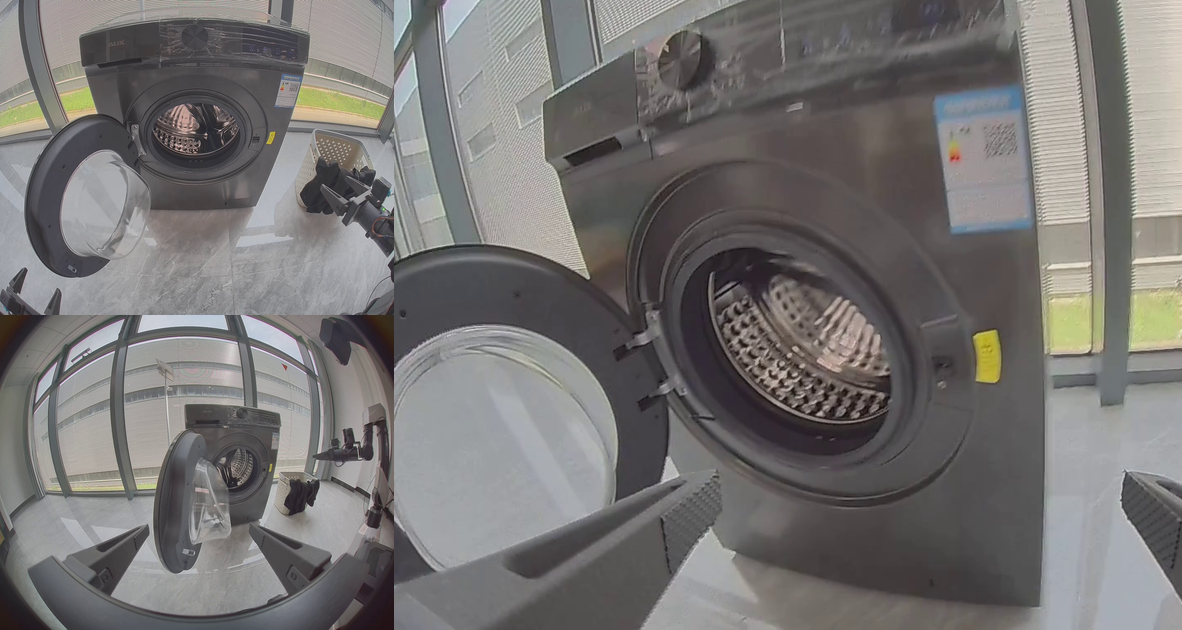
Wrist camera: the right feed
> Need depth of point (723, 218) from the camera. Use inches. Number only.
17.4
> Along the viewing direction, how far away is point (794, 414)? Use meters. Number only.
0.629
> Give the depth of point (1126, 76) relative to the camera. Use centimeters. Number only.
52.0
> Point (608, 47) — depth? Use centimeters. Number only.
127.7
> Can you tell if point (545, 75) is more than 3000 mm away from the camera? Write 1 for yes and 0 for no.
0
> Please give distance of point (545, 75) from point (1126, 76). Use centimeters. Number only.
172.5
